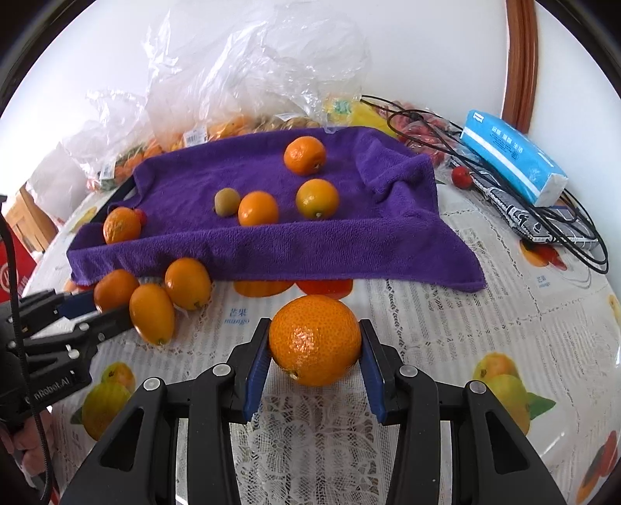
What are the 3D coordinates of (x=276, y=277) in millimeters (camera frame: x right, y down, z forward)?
(-25, 9, 155)

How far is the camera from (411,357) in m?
0.117

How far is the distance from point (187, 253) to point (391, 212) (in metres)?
0.149

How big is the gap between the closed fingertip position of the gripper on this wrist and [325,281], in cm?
3.7

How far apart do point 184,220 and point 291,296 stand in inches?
5.55

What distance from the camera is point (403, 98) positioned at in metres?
0.375

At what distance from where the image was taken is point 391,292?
0.147 meters

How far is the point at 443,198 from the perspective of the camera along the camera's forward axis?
0.212 m

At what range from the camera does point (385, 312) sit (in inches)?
5.44

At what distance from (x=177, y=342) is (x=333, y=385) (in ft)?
0.328

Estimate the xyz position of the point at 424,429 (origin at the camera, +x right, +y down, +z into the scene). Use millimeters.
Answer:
(30, 46, 49)

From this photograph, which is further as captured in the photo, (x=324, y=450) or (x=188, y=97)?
(x=188, y=97)

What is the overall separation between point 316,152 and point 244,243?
135 mm

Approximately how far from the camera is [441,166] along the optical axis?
25.7 centimetres

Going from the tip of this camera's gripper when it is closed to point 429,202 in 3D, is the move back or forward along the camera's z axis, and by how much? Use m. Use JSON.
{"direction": "forward", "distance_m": 0.043}

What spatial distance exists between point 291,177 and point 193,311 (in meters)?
0.169

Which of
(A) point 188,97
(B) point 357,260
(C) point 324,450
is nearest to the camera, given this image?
(C) point 324,450

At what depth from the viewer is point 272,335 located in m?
0.100

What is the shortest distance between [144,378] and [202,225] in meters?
0.140

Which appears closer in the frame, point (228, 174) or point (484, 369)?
point (484, 369)

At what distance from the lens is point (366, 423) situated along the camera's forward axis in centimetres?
9.6

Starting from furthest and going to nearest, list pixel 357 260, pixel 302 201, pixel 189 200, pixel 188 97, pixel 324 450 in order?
pixel 188 97 > pixel 189 200 > pixel 302 201 > pixel 357 260 > pixel 324 450

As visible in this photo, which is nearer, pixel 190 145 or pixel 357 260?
pixel 357 260

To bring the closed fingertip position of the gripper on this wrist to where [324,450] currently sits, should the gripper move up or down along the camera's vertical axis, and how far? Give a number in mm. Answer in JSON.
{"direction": "down", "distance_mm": 52}

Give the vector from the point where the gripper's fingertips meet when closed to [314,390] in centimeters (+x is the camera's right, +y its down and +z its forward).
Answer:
(-0.1, 2.8, -1.9)

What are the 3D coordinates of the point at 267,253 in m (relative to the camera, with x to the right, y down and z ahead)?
(-0.029, -0.006, 0.144)

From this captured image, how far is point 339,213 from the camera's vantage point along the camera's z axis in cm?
19.5
